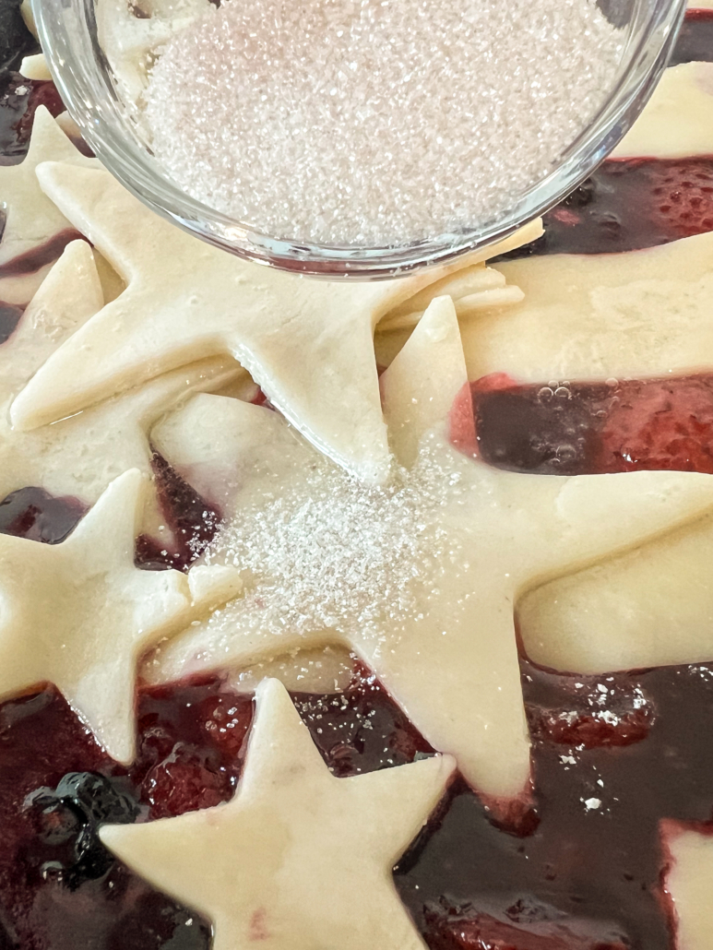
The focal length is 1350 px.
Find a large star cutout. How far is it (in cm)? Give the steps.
Position in the image: (221, 319)
Endpoints: (42, 186), (374, 373)
Span in the image = sqrt((374 - 42)^2 + (373 - 186)^2) = 381 px
Real span: about 5.8 cm
Depth = focal length * real span / span in the image = 1350 * 5.8 / 381 = 20.6 cm
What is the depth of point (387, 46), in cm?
19.7
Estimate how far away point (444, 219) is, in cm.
19.1
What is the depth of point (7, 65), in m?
0.256
